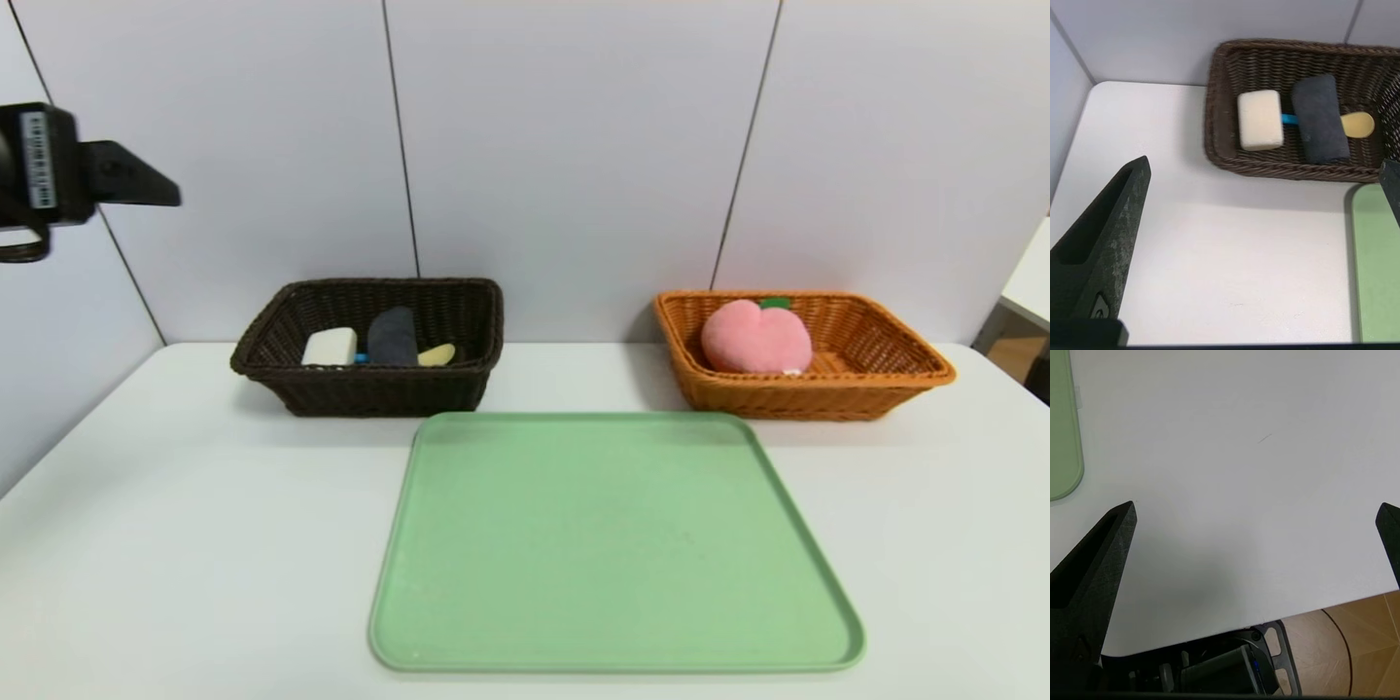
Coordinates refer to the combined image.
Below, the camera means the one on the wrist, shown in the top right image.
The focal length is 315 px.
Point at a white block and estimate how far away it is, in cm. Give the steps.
Location: (1260, 119)
Endpoints: (1258, 91), (1262, 150)
Apparent span = √((1262 - 1258)² + (150 - 91)²) = 59 px
Real span ≈ 8.9 cm
Depth = focal length · real span / apparent span = 315 · 8.9 / 59 = 47.5 cm
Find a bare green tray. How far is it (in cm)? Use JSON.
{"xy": [1388, 279], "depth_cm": 40.4}
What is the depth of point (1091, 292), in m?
0.070
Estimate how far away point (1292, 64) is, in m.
0.454
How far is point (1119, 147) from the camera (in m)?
0.491
